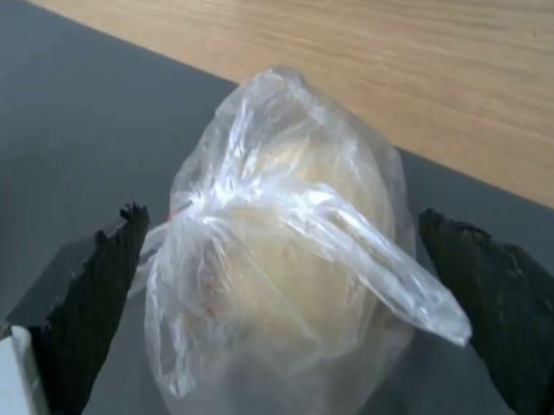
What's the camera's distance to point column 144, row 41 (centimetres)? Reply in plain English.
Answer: Point column 144, row 41 is at a depth of 30.4 centimetres.
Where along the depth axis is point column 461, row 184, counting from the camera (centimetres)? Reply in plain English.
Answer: From the viewpoint of this photo, point column 461, row 184 is 18.4 centimetres away.
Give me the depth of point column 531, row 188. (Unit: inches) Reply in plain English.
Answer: In camera coordinates, point column 531, row 188 has a depth of 7.0 inches.
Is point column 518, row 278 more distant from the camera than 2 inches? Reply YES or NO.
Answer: YES
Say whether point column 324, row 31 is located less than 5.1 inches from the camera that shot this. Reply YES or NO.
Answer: NO
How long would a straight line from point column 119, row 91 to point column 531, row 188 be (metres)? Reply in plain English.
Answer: The Euclidean distance from point column 119, row 91 to point column 531, row 188 measures 0.275 metres.
